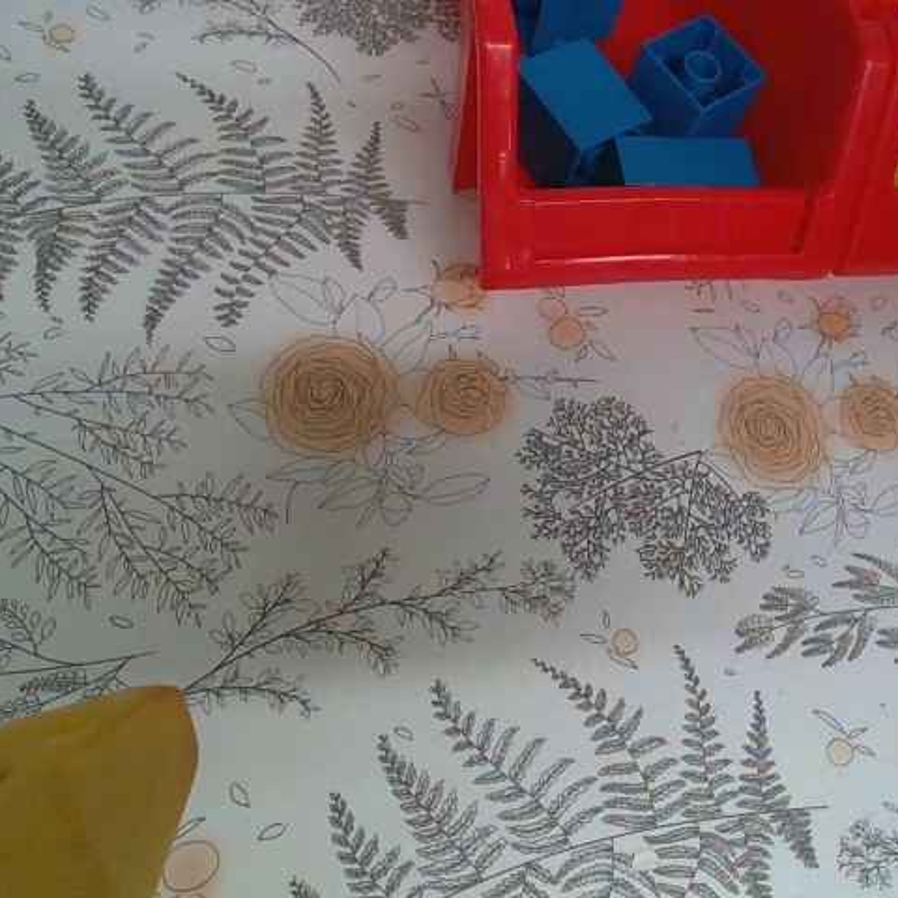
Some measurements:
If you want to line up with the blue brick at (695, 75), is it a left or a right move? Right.
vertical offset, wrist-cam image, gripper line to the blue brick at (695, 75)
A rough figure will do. Up: 8 cm.
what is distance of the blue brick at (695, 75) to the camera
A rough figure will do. 24 cm.
